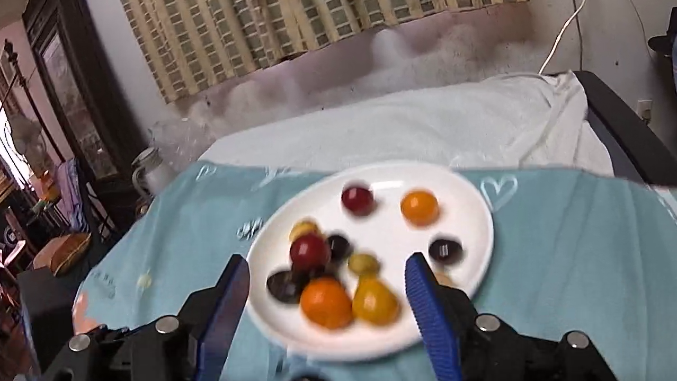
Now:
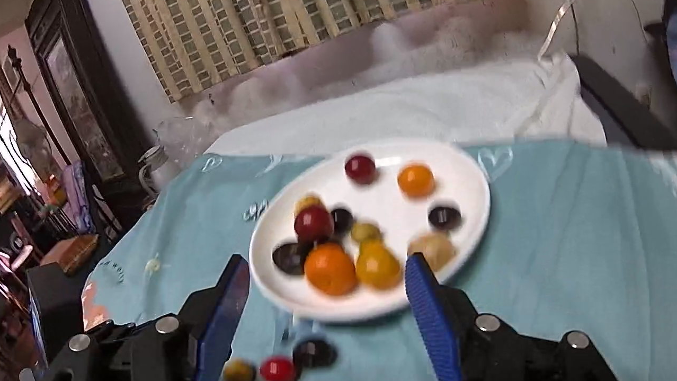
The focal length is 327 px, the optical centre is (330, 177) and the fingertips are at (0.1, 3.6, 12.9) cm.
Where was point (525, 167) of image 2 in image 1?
[530, 196]
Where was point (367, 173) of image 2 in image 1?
[365, 204]
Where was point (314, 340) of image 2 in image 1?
[309, 375]
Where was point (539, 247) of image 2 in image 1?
[542, 285]
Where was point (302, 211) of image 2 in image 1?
[298, 239]
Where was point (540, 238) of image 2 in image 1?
[543, 276]
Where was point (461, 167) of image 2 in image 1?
[464, 195]
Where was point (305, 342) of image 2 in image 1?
[300, 378]
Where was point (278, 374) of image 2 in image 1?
out of view
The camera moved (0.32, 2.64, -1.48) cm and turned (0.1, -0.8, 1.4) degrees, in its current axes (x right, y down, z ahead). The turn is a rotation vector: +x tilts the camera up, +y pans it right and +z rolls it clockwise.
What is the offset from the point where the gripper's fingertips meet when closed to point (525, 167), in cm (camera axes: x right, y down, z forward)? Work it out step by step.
In image 1: (530, 196)
Lens distortion: too large to triangulate
Estimated depth ~ 29.5 cm
Right of the camera ~ 20.2 cm
Down from the camera ~ -1.1 cm
From the fingertips = (right, down, depth) - fingertips = (20.2, -1.1, 29.5) - (0.1, 3.6, 12.9) = (20.1, -4.7, 16.6) cm
Between the fingers? no
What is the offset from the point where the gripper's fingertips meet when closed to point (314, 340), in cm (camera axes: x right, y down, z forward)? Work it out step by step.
In image 1: (309, 375)
Lens distortion: too large to triangulate
Estimated depth ~ 23.8 cm
Right of the camera ~ -1.3 cm
Down from the camera ~ 13.0 cm
From the fingertips = (right, down, depth) - fingertips = (-1.3, 13.0, 23.8) - (0.1, 3.6, 12.9) = (-1.4, 9.4, 10.9) cm
Between the fingers? no
